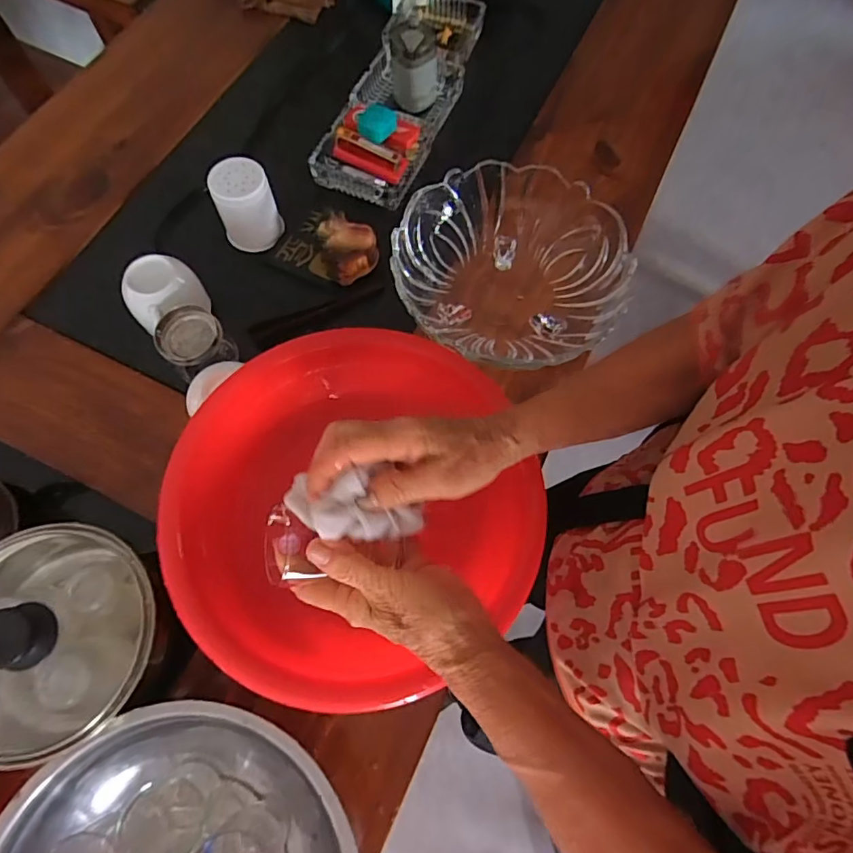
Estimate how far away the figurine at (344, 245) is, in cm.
59.8
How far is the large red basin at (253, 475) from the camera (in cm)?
46.3
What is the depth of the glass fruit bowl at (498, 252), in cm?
53.5
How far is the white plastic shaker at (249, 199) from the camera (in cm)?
59.7
